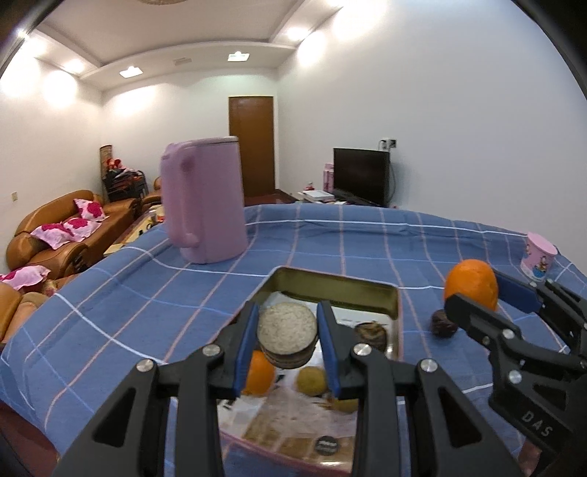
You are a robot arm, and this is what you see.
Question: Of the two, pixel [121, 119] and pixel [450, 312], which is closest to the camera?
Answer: pixel [450, 312]

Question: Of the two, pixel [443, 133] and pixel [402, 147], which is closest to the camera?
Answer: pixel [443, 133]

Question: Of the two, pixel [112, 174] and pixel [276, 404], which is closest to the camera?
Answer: pixel [276, 404]

